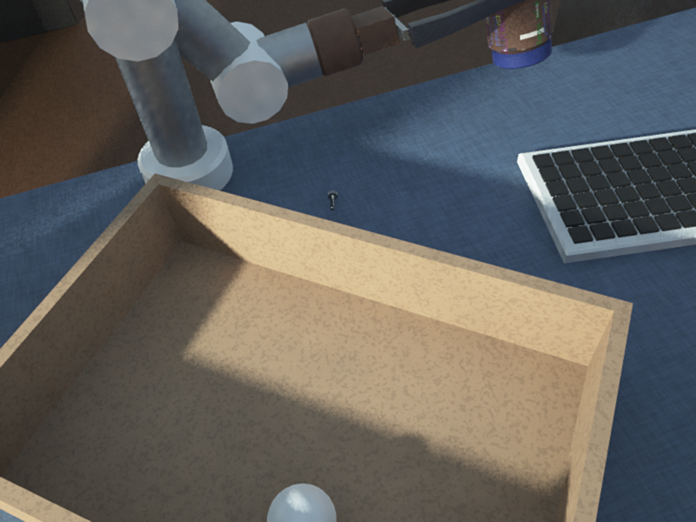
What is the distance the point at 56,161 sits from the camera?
6.444ft

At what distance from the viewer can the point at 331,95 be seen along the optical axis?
209.3 centimetres

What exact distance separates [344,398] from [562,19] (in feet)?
5.78

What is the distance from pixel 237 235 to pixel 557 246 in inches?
10.75

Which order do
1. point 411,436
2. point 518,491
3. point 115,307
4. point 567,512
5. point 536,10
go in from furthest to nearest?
point 536,10, point 115,307, point 411,436, point 518,491, point 567,512

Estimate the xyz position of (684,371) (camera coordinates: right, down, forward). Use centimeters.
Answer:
(24.7, 8.1, 45.1)

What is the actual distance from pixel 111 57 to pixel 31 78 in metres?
0.30

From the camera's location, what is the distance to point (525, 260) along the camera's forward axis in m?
0.53

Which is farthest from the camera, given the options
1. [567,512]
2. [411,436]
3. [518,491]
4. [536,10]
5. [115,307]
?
[536,10]

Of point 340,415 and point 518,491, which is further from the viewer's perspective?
point 340,415

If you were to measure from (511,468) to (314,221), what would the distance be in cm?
22.4

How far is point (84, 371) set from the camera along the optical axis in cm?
48.0

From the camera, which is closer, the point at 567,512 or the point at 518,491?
the point at 567,512

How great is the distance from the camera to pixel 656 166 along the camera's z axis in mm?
567

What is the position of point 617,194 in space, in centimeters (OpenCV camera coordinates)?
(24.0, -5.9, 54.7)

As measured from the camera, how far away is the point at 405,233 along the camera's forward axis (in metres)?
0.55

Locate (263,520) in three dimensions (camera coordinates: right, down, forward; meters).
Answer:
(-0.055, 0.169, 0.400)

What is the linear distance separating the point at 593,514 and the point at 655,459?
11.9 centimetres

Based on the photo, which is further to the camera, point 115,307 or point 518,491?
point 115,307

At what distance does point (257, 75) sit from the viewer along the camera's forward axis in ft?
1.81

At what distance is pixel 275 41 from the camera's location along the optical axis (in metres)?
0.56

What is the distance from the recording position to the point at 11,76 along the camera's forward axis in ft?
7.52

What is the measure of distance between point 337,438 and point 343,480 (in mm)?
30
